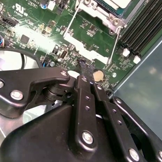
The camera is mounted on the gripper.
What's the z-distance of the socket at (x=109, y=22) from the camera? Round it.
0.18 m
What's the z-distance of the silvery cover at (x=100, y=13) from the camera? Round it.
0.18 m
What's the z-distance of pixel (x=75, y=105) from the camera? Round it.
0.08 m
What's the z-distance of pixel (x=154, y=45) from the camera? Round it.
0.20 m
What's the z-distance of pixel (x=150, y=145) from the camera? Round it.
0.09 m
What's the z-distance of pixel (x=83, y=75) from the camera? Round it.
0.14 m
